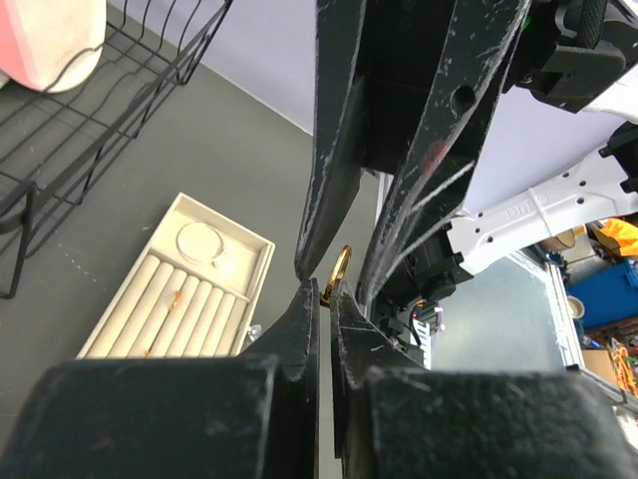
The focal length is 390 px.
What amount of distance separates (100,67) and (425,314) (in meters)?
0.589

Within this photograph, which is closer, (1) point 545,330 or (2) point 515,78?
(2) point 515,78

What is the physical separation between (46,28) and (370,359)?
0.542 m

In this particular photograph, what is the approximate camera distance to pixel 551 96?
0.745ft

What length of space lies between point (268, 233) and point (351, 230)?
0.511 feet

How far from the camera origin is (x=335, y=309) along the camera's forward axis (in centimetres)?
11.2

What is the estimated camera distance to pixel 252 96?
0.671 meters

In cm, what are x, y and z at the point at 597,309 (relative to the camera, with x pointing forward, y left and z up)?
(249.2, -177.0, -45.0)

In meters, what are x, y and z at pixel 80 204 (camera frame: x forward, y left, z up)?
(0.412, 0.260, 0.038)

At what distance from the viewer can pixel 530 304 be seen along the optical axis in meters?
0.861

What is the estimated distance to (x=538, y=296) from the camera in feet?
2.945

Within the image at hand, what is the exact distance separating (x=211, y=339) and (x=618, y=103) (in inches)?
16.09

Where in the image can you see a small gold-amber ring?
[340, 269]

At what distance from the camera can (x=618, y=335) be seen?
247.5 centimetres

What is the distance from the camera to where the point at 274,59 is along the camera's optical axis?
2.239 feet

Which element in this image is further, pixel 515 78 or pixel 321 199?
pixel 515 78

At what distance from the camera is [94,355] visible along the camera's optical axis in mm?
343

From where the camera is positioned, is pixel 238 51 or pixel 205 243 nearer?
pixel 205 243
